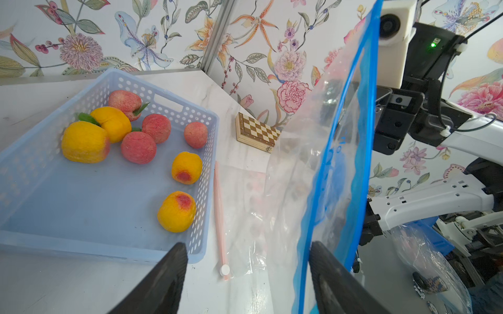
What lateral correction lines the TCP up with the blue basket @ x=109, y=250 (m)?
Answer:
0.154 m to the left, approximately.
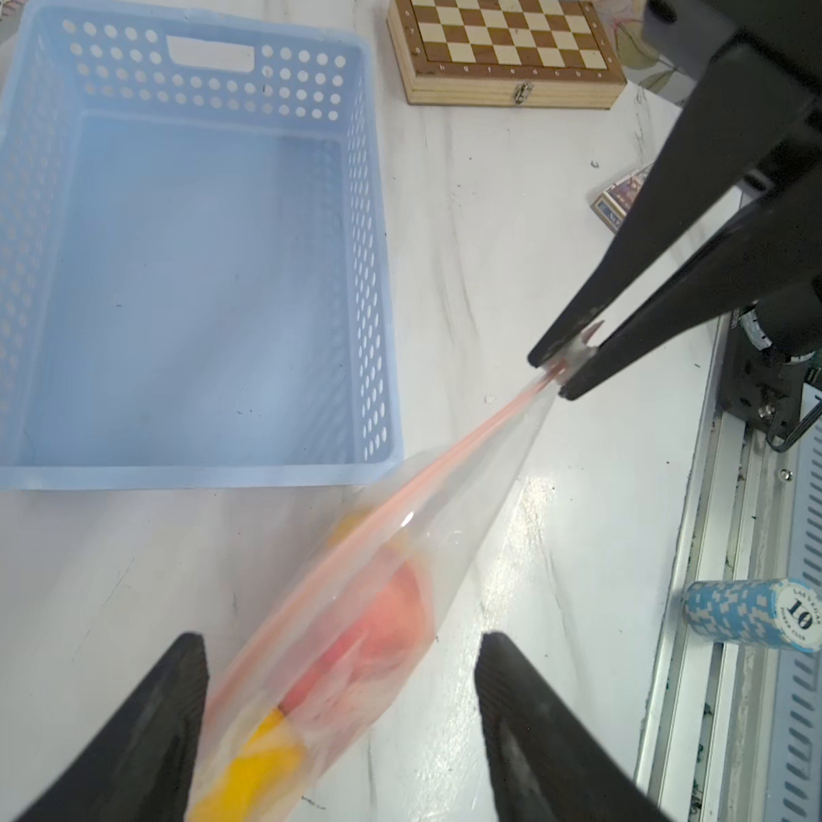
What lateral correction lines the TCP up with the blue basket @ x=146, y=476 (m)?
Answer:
0.102 m to the left, approximately.
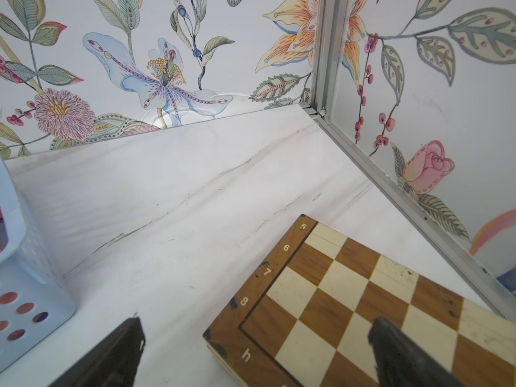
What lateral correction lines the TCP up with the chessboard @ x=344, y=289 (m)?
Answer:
0.060 m to the right, approximately.
